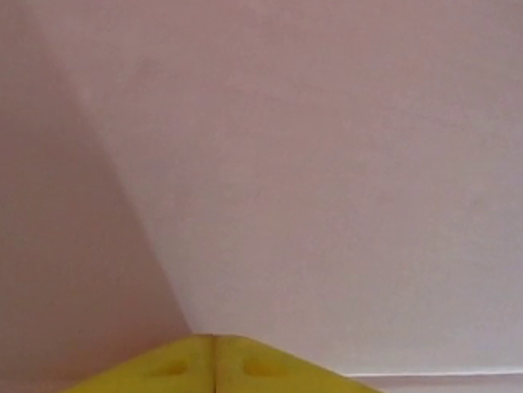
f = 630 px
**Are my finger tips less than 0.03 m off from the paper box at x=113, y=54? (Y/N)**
N

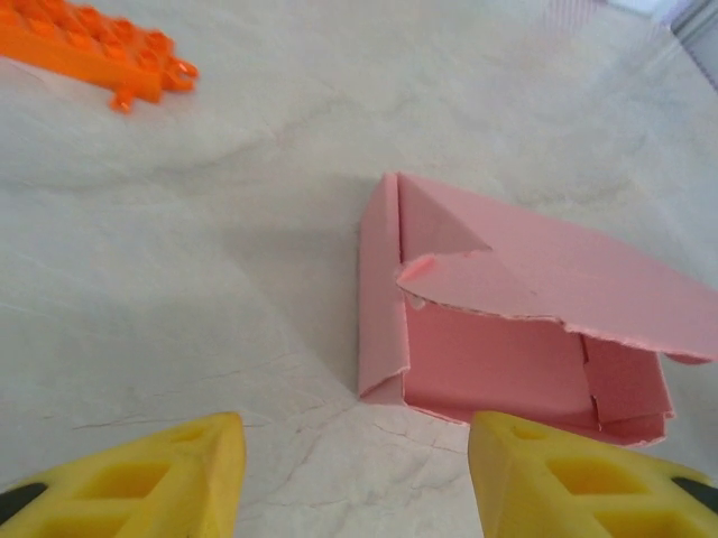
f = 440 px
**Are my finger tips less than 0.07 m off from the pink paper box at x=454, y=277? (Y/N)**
Y

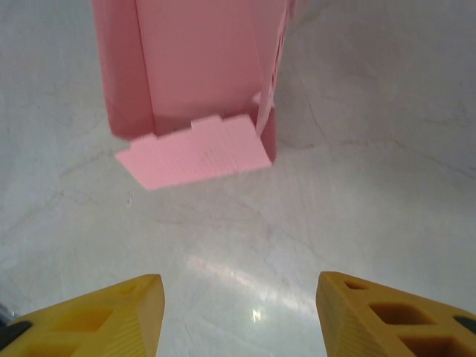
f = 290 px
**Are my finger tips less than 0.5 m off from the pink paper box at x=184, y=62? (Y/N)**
Y

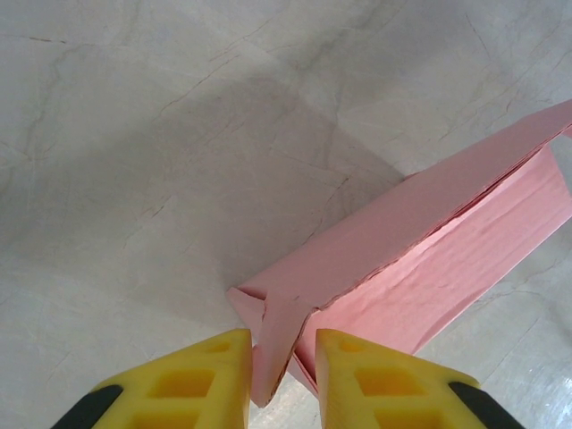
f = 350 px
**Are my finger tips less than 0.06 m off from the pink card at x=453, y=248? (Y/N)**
N

